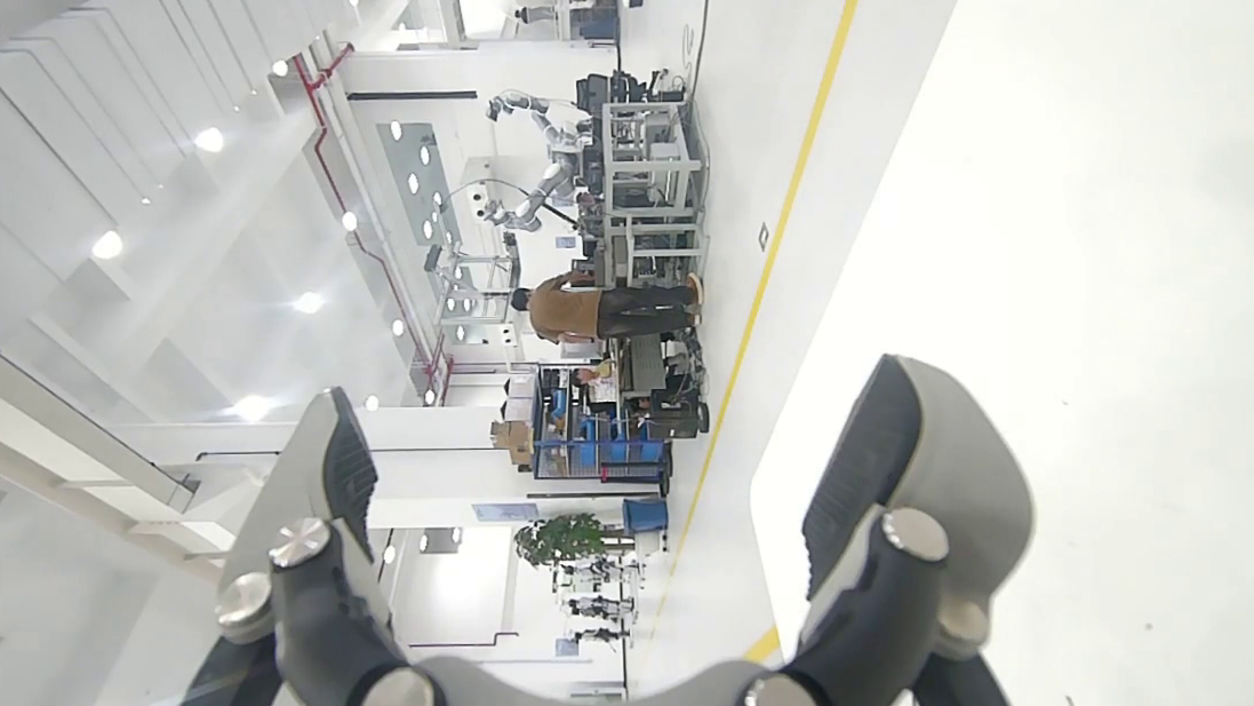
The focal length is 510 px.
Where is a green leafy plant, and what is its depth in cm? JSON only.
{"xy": [564, 538], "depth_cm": 606.7}
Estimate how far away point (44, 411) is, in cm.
288.3
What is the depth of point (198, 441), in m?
4.486
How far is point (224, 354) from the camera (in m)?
4.799
